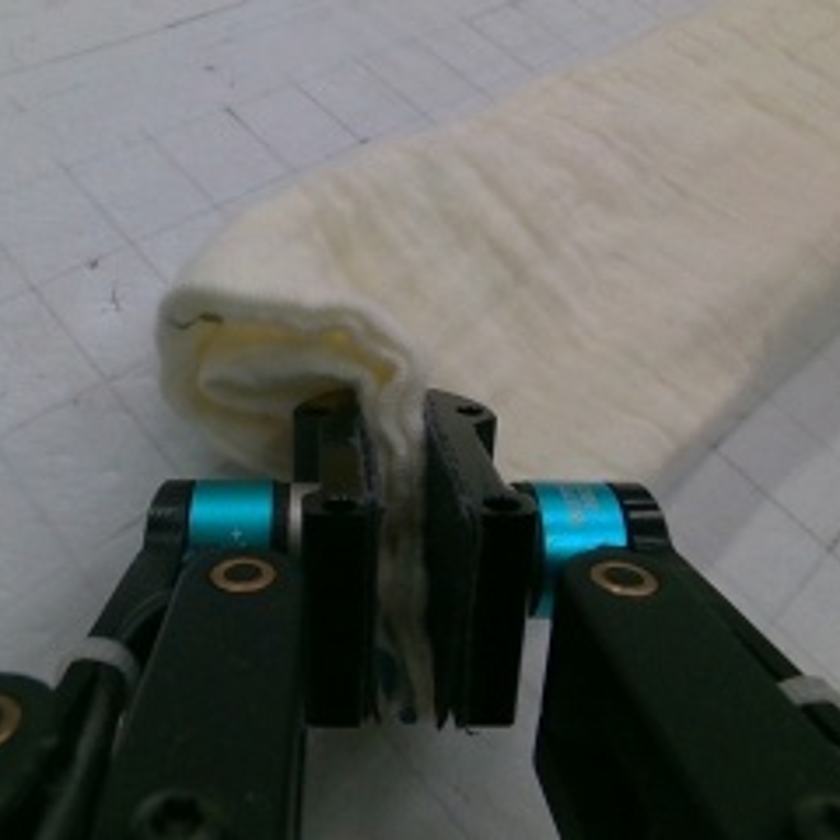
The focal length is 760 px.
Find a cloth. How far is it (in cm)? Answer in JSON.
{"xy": [582, 260], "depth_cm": 13.9}
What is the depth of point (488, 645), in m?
0.077
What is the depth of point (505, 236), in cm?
13.9
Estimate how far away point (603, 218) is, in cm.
14.8
